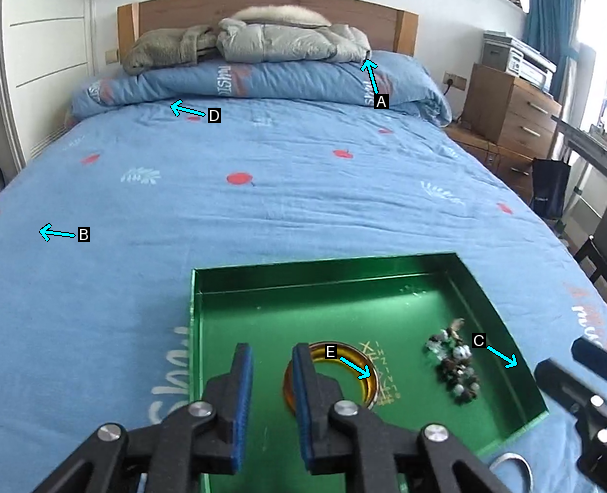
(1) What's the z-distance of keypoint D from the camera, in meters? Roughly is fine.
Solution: about 0.87 meters
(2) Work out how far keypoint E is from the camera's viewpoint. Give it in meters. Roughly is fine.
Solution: about 0.22 meters
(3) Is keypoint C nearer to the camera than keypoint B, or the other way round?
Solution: keypoint C
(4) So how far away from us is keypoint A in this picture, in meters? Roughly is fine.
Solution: about 1.06 meters
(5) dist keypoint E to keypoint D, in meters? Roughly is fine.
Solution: about 1.00 meters
